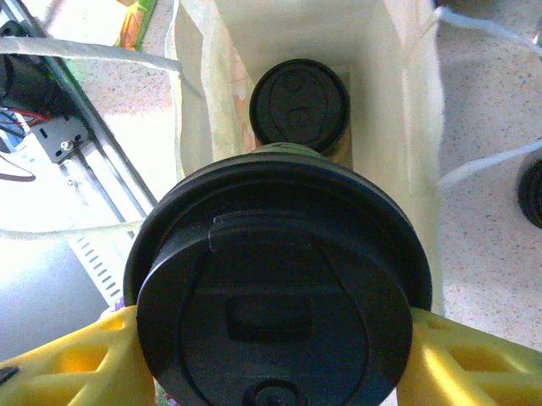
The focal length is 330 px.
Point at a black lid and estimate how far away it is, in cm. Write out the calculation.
Position in the image: (300, 101)
Endpoints: (252, 97), (349, 111)
Span in the image = sqrt((349 - 252)^2 + (111 - 97)^2) = 98 px
Actual span ≈ 8.4 cm
Distance from the camera = focal length * actual span / span in the image = 330 * 8.4 / 98 = 28.3 cm
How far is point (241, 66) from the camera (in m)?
0.29
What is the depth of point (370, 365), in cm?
8.0
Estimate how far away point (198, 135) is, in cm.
19.8
